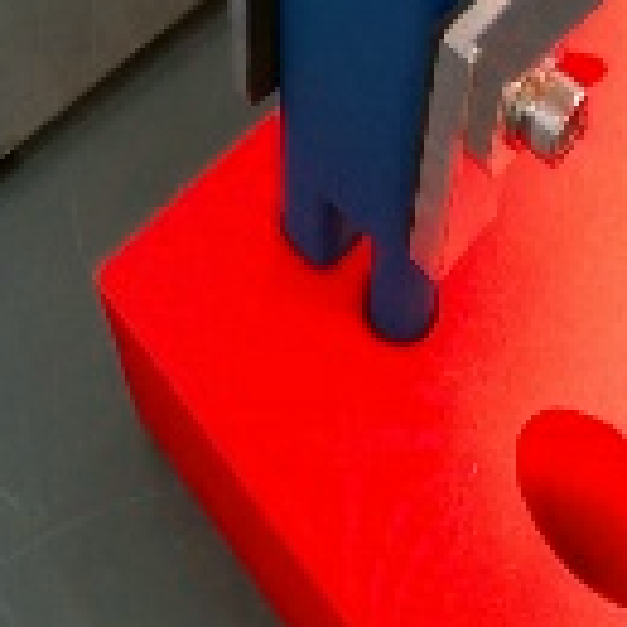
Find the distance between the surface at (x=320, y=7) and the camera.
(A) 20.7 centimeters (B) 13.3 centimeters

B

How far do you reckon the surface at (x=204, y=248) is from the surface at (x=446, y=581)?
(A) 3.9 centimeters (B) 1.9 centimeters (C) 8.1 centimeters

C

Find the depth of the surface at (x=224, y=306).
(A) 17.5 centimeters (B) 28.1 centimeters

A

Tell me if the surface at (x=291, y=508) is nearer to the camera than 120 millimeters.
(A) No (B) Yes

A

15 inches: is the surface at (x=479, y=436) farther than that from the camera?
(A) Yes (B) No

B

